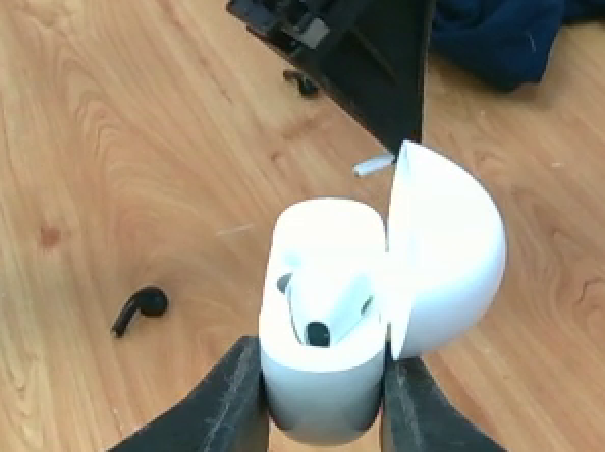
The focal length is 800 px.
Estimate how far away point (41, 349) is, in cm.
39.6
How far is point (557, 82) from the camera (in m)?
0.547
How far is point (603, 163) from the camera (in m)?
0.491
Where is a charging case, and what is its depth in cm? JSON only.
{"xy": [432, 259], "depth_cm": 12.0}
